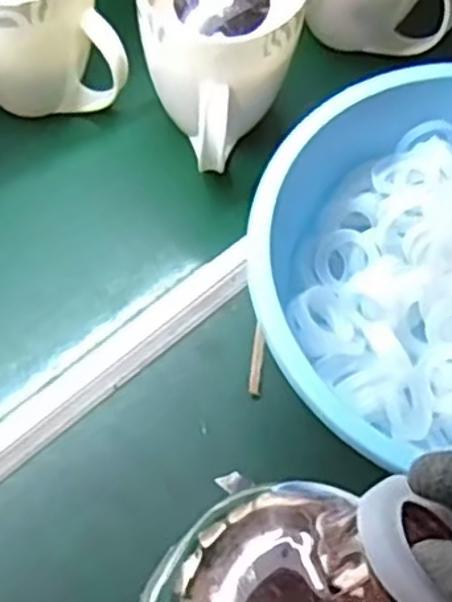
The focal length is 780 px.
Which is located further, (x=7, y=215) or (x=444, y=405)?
(x=7, y=215)

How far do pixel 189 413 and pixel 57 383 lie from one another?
4.86 inches

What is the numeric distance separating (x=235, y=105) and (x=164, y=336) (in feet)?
0.733

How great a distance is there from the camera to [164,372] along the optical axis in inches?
27.71

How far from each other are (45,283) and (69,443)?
17.0cm

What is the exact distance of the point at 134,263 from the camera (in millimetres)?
765

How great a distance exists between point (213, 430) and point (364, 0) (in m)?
0.448

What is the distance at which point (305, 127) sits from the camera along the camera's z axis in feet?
2.187

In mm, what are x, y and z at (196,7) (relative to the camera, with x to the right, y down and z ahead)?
(-26, -253, 678)

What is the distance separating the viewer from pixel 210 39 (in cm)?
65.7

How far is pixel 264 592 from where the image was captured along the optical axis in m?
0.321

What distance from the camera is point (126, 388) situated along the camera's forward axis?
0.694 m

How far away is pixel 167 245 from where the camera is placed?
77.3 cm

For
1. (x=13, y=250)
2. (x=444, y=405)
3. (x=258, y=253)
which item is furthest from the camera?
(x=13, y=250)

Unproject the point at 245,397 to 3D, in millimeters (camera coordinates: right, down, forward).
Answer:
(16, 85, 694)

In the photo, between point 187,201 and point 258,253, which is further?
point 187,201

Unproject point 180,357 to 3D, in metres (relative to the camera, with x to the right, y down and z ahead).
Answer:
(-0.042, 0.052, 0.713)

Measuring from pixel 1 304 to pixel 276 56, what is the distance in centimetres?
34.0

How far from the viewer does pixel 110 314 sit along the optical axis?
73.7 cm

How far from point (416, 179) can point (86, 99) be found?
348 millimetres

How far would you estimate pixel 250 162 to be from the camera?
0.812 meters

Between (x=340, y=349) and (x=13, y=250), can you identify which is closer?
(x=340, y=349)

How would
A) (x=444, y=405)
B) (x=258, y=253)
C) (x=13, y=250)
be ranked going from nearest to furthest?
(x=258, y=253) → (x=444, y=405) → (x=13, y=250)
